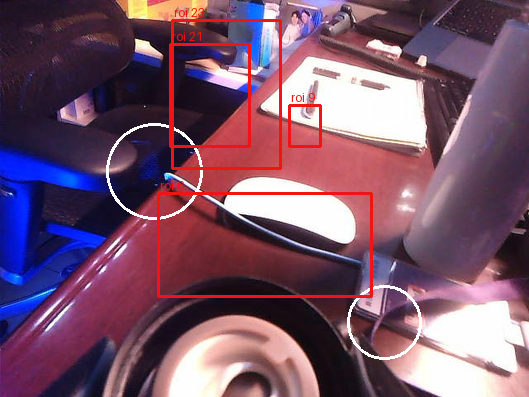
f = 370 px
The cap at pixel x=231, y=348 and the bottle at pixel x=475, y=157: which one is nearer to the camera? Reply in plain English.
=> Going with the cap.
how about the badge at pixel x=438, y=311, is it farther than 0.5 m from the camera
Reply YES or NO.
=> NO
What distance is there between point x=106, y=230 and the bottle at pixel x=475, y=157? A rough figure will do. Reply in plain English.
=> 0.57 m or so.
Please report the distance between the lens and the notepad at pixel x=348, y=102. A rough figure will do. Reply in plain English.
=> I'd estimate 0.56 m.
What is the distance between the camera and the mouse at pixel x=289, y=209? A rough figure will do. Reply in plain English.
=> Maybe 0.32 m.
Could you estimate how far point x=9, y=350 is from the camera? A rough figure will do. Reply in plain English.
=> Roughly 0.20 m.
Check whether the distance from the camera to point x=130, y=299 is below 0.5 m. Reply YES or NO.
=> YES
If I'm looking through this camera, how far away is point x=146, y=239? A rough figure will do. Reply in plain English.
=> About 0.28 m from the camera.
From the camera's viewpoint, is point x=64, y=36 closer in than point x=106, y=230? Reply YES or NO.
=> NO
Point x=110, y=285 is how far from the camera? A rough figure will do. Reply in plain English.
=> Around 0.24 m.
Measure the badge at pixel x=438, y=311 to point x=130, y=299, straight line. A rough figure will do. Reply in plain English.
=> My estimate is 0.21 m.
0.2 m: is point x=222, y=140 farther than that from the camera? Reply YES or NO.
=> YES
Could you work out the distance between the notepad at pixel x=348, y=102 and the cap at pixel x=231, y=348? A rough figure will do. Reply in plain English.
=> Looks like 0.52 m.
